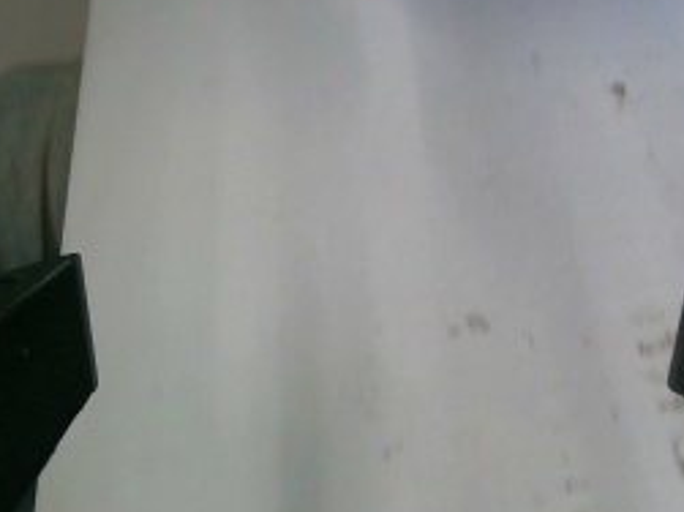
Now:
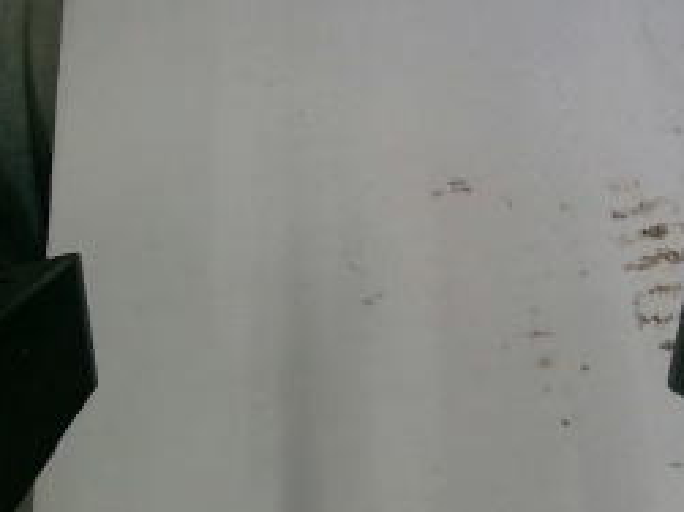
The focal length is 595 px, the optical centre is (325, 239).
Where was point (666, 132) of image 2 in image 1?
out of view
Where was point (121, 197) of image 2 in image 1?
[131, 342]
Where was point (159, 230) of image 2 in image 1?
[169, 377]
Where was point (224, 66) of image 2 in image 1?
[236, 205]
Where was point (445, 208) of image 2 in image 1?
[464, 346]
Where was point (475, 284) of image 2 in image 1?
[500, 429]
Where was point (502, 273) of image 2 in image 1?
[528, 416]
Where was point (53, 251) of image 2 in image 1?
hidden
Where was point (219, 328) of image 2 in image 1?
[231, 484]
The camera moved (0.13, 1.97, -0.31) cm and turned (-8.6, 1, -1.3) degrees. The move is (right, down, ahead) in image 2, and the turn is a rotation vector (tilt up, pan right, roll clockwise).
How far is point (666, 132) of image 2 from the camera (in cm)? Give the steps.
Same point in image 1: out of view, so can't triangulate
Estimated depth ≈ 24.8 cm
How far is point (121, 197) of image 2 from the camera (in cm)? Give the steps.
Same point in image 1: (131, 342)
Lens distortion: small
Without the rotation = (131, 342) rotated by (8.6, -1, 1.3) degrees = (121, 248)
Parallax in y = 248 - 197 = 51 px
Pixels from centre = 248 - 239 = 9 px
Depth = (focal length * move down - pixels from centre * move ahead) / parallax = (595 * 1.97 - 9 * (-0.31)) / 51 = (1172.15 - (-2.79)) / 51 = 1174.94 / 51 = 23.0 cm
